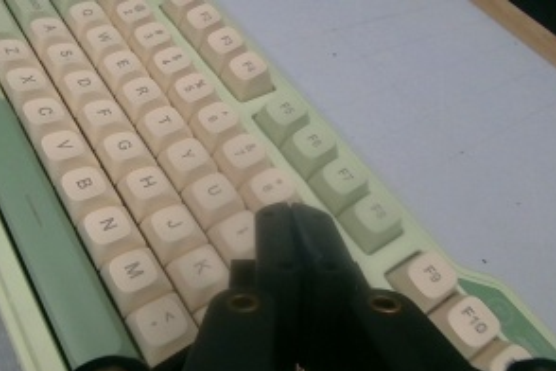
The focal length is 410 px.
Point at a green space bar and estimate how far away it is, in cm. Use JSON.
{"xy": [82, 317], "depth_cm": 11.9}
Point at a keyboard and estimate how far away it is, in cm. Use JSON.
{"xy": [125, 129], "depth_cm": 15.8}
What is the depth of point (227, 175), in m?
0.16
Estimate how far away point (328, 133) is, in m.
0.16
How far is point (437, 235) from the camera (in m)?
0.20
